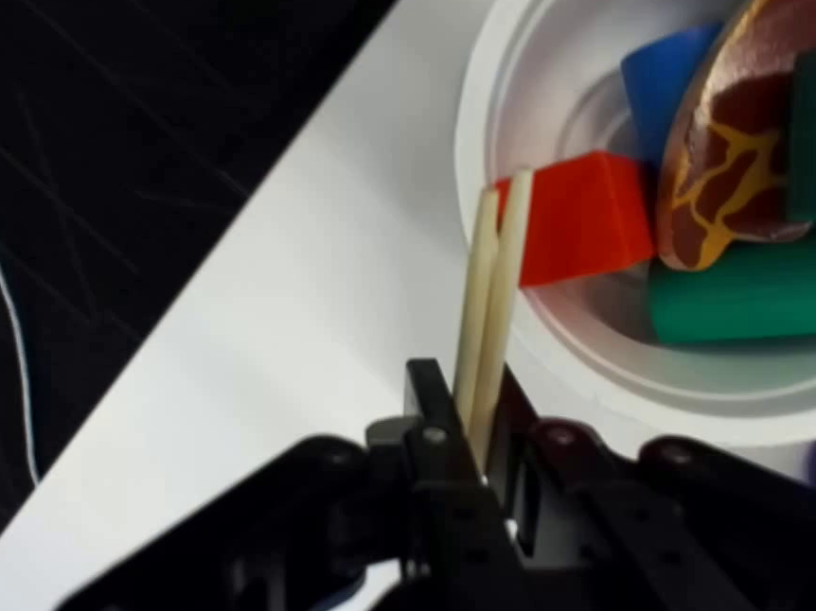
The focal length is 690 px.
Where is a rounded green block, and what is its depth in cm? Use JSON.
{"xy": [778, 288], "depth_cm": 19.7}
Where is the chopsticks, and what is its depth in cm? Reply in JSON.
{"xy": [503, 289], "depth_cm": 14.8}
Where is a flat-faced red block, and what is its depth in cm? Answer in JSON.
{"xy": [584, 218], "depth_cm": 17.9}
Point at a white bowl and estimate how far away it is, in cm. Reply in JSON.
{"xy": [721, 423], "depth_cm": 19.3}
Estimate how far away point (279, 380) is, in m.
0.261
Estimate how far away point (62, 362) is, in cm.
105.0
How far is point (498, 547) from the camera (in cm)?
9.1
